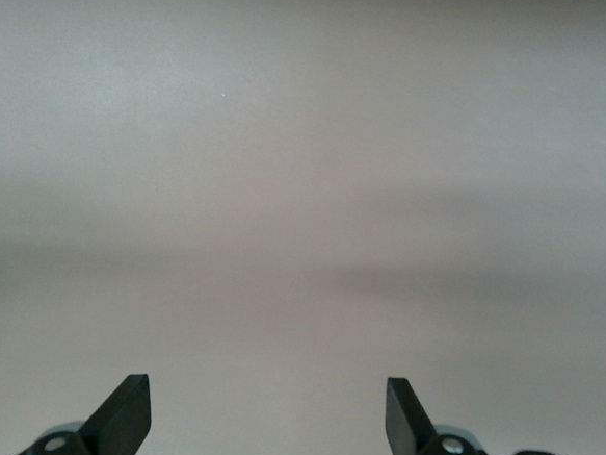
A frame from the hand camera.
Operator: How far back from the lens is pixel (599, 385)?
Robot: Estimated at 50.4 cm.
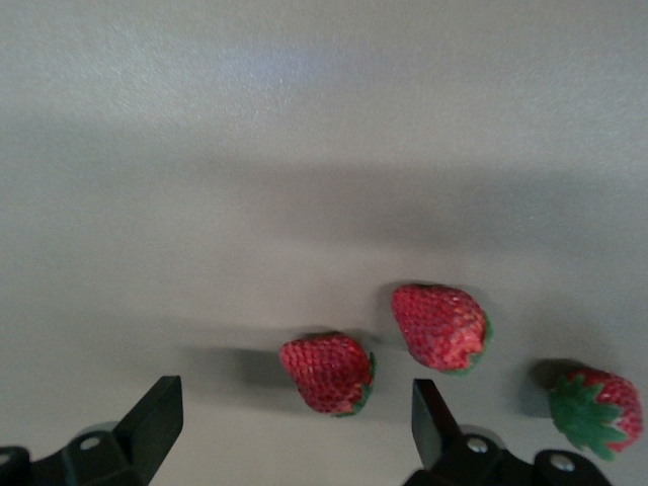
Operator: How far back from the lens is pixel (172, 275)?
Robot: Estimated at 16.3 cm.
